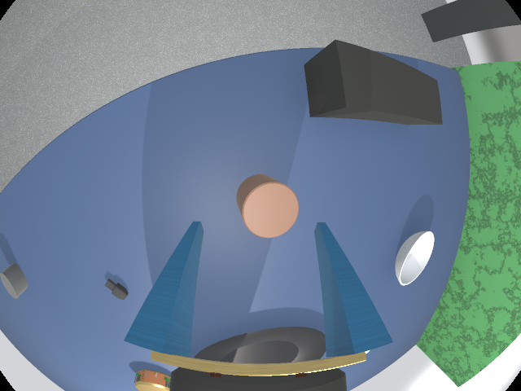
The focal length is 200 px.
quick check: the USB stick at (116, 289) left or right of the tool tip Answer: left
how far forward along the gripper's pointing direction is the block at (369, 87) relative to the finger tips Answer: 6.1 cm
Is the gap between the fingertips and the can at (152, 380) smaller than 20 cm? Answer: no
how far ahead along the gripper direction is the cylinder at (267, 206) Answer: 1.3 cm
is the plate at (269, 346) left of the jaws Answer: no
